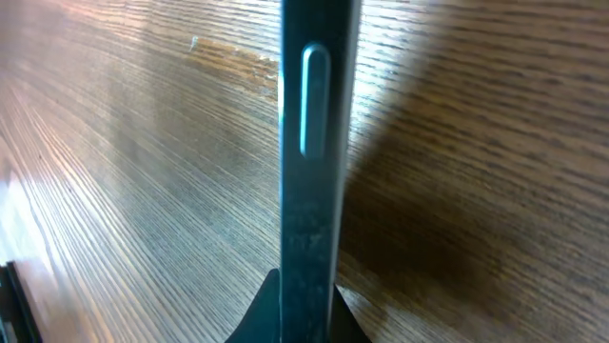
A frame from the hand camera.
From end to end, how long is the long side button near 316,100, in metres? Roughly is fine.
Lengthwise, the long side button near 316,100 comes in at around 0.02 metres.
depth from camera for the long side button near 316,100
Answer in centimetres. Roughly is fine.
The camera sees the long side button near 316,100 at a depth of 5 centimetres.
